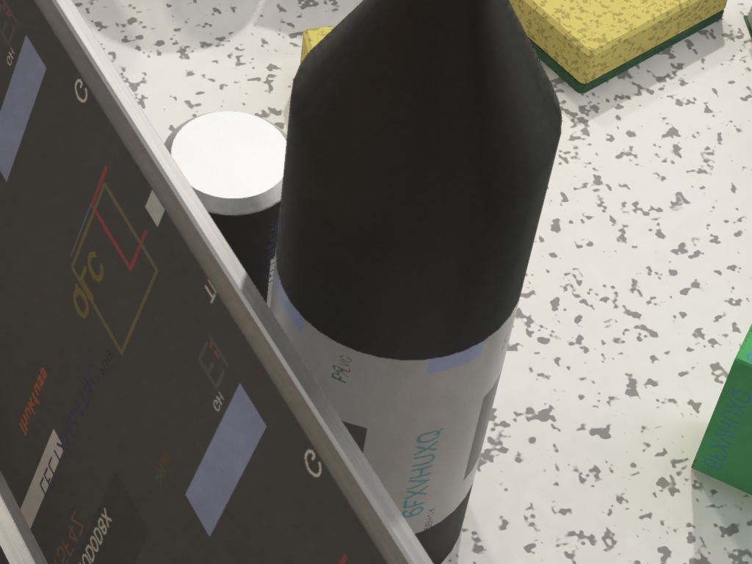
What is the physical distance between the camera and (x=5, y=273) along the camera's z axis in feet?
2.482

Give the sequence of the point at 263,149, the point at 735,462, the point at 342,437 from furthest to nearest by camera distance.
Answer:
the point at 735,462, the point at 263,149, the point at 342,437

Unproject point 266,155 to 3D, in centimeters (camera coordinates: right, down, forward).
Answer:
(-4.1, -4.8, 74.6)

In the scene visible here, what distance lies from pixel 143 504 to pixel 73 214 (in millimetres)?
108

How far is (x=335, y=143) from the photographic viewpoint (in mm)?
608

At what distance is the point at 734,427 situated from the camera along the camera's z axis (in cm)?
80.7

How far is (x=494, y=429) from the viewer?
841 millimetres

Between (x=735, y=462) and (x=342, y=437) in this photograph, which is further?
(x=735, y=462)

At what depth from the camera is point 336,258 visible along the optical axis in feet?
2.086

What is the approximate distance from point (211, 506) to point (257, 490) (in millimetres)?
30

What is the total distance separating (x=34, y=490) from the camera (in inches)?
29.78

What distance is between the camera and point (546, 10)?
38.18 inches

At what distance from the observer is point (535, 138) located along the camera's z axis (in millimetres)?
614

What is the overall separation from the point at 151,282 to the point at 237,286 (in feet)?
0.168

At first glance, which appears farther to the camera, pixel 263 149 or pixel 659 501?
pixel 659 501

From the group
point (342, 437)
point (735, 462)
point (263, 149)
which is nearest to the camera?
point (342, 437)

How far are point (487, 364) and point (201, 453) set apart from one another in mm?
107

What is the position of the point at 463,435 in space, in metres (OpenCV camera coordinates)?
(0.032, 0.056, 0.719)

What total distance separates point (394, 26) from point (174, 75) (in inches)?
15.05

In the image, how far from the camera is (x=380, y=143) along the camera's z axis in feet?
1.967

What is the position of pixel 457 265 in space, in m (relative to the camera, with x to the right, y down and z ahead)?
(0.026, -0.005, 0.629)

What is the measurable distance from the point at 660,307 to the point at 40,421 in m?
0.299

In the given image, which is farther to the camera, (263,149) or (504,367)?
(504,367)
